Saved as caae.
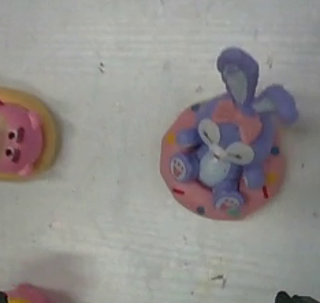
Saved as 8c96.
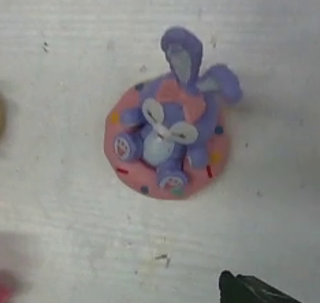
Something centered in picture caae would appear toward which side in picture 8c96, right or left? Left
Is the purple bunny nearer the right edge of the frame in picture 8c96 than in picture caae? No
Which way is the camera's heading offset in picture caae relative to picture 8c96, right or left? Left
